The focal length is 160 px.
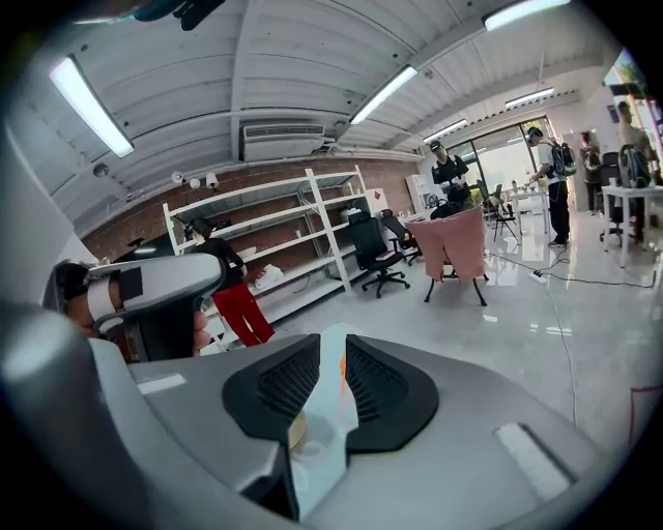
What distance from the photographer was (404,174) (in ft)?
13.795

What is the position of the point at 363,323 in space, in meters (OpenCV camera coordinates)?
(0.313, 0.622, 1.494)

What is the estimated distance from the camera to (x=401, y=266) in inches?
101.23

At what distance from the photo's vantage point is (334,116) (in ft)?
6.034

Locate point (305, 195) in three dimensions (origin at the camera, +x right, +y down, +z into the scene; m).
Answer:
(-0.492, -1.225, 2.721)

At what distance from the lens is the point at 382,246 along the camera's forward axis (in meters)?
2.173

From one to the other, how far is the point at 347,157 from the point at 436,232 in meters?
3.056

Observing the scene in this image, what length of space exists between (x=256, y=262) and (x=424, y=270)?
8.396 ft

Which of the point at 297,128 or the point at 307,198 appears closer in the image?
the point at 297,128

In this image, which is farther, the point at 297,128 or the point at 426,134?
the point at 426,134

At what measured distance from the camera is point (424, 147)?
3905 mm

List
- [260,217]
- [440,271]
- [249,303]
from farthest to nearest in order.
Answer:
[260,217]
[249,303]
[440,271]

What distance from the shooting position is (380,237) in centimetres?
220.3

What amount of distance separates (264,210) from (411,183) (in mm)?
4128

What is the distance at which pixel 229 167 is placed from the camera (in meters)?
1.989

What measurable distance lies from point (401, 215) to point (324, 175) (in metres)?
2.342

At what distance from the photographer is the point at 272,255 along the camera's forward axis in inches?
96.58

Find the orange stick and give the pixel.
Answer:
[343,365]
